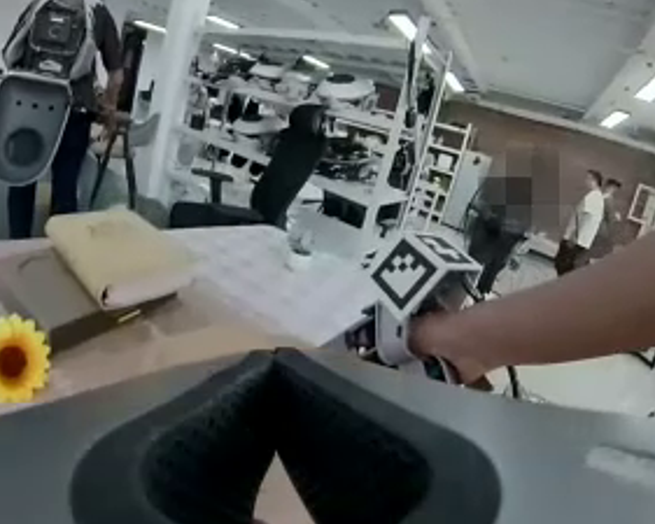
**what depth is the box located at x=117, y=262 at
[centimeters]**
44.6 centimeters

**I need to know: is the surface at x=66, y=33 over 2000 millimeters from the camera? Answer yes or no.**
No

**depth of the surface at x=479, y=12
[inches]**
118.8 inches

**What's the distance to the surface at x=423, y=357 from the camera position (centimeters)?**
33.3 centimeters

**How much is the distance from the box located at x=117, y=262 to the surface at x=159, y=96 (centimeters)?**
273.3 centimeters

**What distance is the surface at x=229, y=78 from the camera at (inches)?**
87.0 inches

